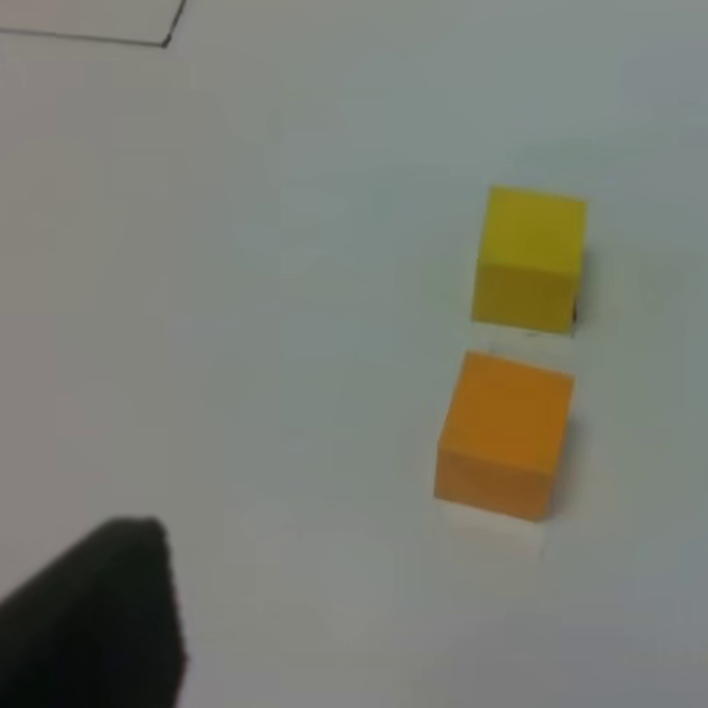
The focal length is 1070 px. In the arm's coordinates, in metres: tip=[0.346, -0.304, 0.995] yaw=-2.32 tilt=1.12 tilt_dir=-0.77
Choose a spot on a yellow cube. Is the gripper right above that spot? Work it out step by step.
Yellow cube: pixel (527, 257)
Where the gripper would land: below the picture
Offset right in the picture: about 0.024 m
Offset up in the picture: about 0.223 m
Picture right, in the arm's axes = (cos(yaw), sin(yaw)) = (cos(-2.32), sin(-2.32)) = (-0.681, -0.732)
Picture up, in the arm's axes = (-sin(yaw), cos(yaw)) = (0.732, -0.681)
Move = offset right * picture right + offset up * picture up = 0.024 * (-0.681, -0.732) + 0.223 * (0.732, -0.681) = (0.147, -0.169) m
Goal = tip + move = (0.346, -0.304) + (0.147, -0.169) = (0.493, -0.473) m
Length of the move = sqrt(0.147^2 + (-0.169)^2) = 0.224 m
Lined up (within 0.02 m)? 0.224 >= 0.02, so no
